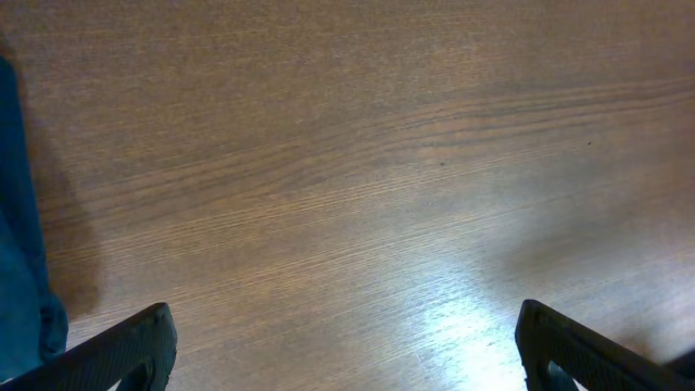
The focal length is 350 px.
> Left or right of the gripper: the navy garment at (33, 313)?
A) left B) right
A
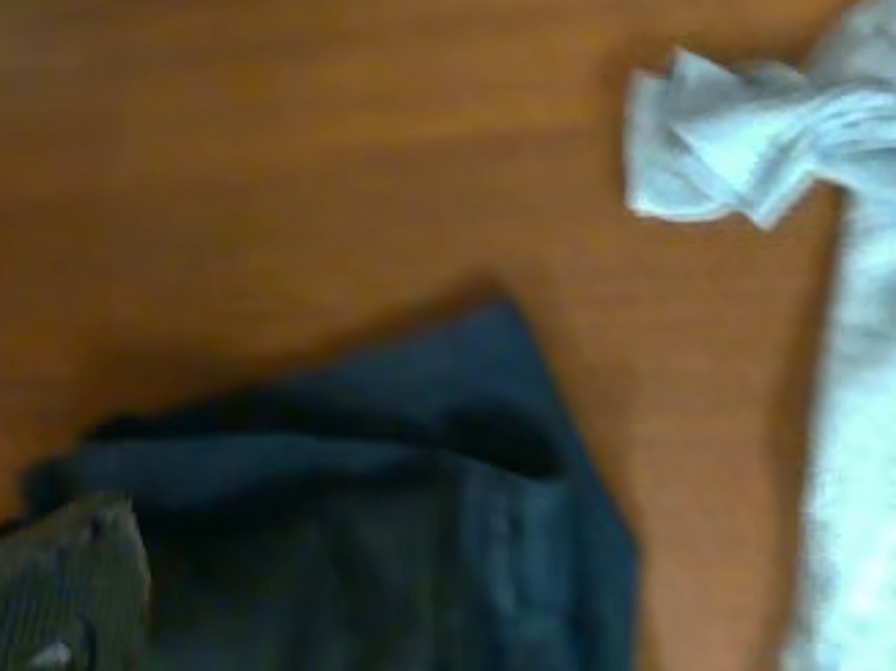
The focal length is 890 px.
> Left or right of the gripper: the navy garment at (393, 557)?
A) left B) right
A
